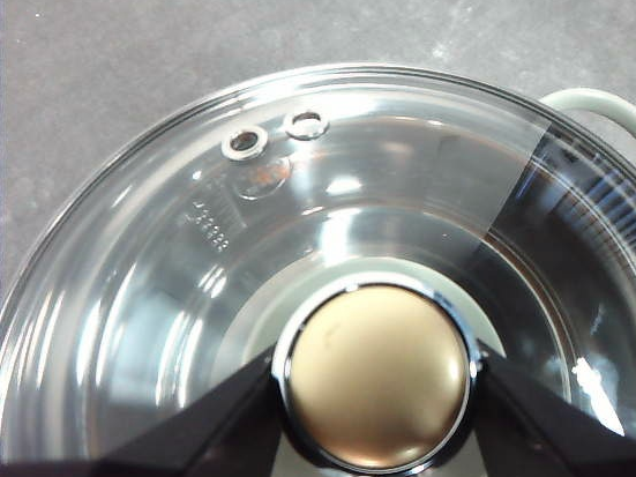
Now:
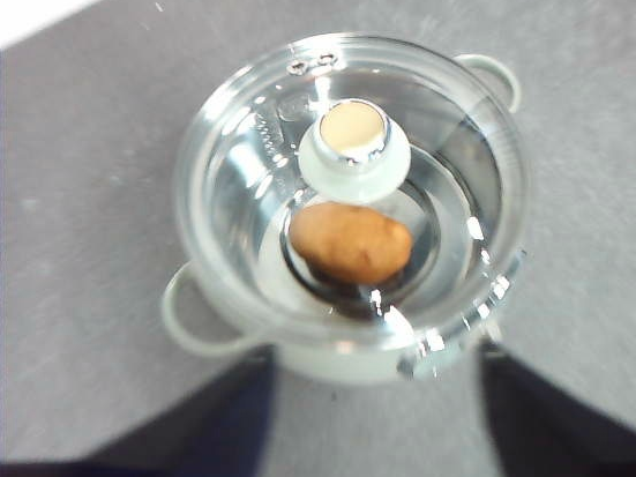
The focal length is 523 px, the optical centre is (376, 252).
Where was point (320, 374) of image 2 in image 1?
out of view
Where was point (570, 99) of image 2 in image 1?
out of view
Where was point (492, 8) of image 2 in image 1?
out of view
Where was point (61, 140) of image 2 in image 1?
out of view
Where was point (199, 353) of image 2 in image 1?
out of view
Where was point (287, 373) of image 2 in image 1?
out of view
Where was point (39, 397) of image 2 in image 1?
out of view
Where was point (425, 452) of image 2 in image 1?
out of view
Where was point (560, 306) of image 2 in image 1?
out of view
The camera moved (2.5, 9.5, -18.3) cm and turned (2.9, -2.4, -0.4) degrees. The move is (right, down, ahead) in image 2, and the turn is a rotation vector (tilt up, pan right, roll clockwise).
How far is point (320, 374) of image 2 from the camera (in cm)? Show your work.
Match in image 1: out of view, so can't triangulate
Depth ≈ 40.9 cm
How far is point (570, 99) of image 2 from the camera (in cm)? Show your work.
Match in image 1: out of view, so can't triangulate
Depth ≈ 55.4 cm
